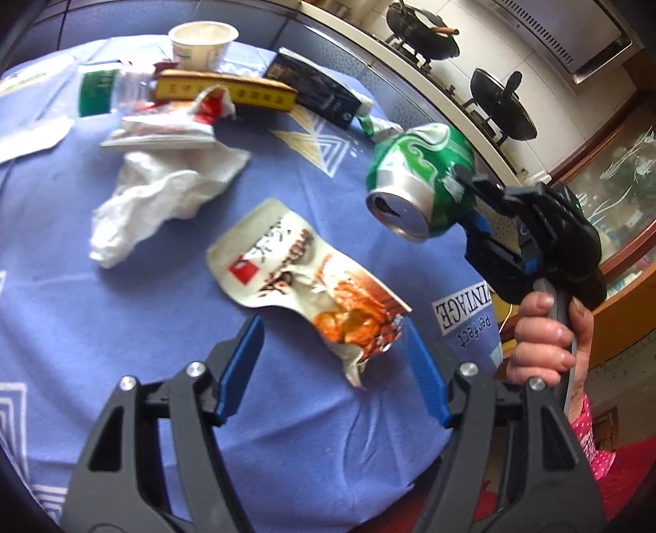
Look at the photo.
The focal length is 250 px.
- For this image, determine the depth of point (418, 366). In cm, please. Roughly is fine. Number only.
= 9
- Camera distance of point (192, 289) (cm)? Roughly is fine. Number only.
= 12
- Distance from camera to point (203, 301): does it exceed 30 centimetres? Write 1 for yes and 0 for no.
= 0
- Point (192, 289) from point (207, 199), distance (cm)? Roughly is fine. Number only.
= 5
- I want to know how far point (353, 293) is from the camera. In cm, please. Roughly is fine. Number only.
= 15
